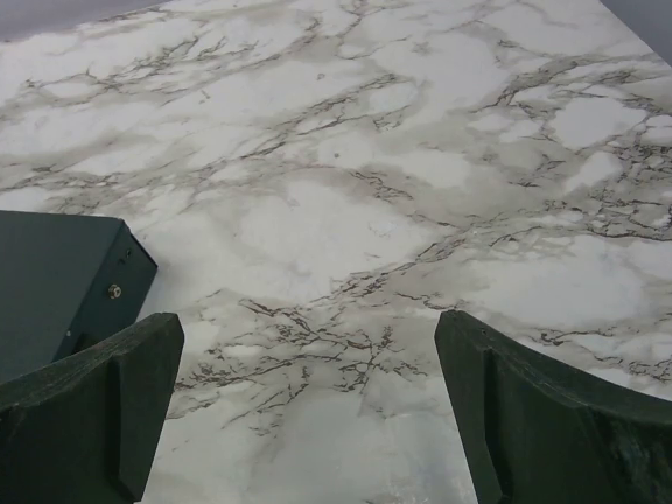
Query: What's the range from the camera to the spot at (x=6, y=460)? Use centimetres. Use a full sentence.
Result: The spot at (x=6, y=460) appears at a camera distance of 6.7 cm.
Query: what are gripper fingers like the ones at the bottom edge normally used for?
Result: they're used for grasping and holding objects.
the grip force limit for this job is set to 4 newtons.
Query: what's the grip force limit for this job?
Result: 4 newtons
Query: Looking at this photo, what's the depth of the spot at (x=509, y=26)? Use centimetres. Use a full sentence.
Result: Seen from the camera, the spot at (x=509, y=26) lies at a depth of 35.1 cm.
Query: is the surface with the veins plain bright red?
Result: no, it's white with grey and brownish veins, like marble.
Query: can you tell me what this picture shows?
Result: a marble-patterned surface seen from a gripper camera, with two dark fingers at the bottom and a dark boxy thing with a small screw-like spot on the left.
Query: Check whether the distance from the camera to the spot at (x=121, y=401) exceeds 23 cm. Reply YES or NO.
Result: NO
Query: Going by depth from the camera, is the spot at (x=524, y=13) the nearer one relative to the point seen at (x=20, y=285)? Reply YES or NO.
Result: NO
